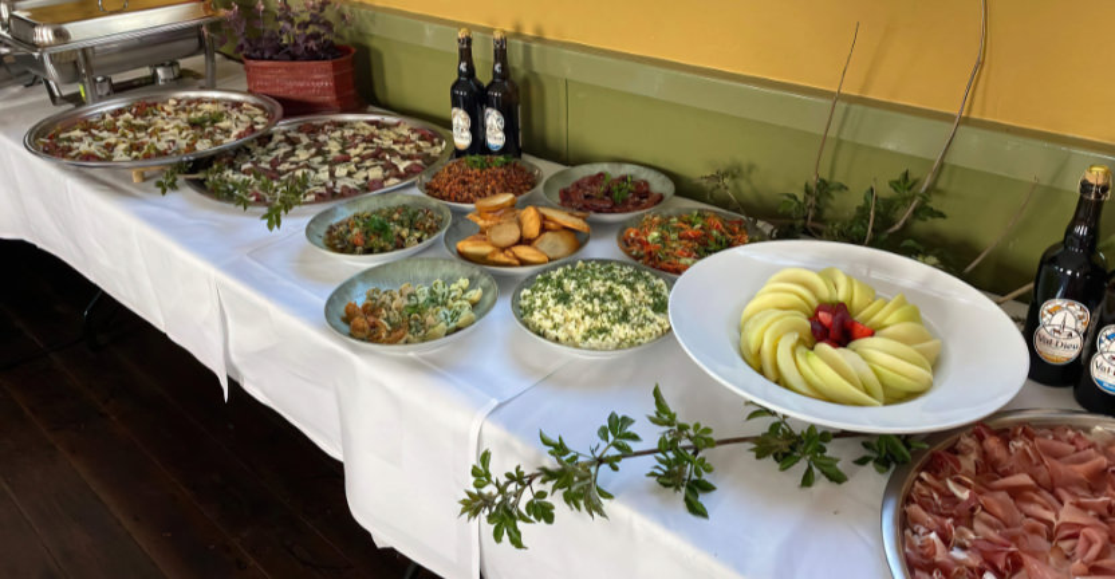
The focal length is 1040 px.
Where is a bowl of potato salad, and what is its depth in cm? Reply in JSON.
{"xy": [595, 306], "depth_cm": 164.7}
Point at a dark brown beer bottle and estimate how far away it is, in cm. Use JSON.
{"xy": [467, 102], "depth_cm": 222.2}
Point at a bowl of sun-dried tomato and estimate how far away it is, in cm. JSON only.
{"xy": [479, 180], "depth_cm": 211.1}
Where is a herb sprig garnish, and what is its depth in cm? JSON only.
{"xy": [668, 465], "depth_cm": 140.1}
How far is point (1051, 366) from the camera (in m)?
1.555
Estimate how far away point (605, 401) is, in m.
1.567
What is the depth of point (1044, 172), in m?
1.668
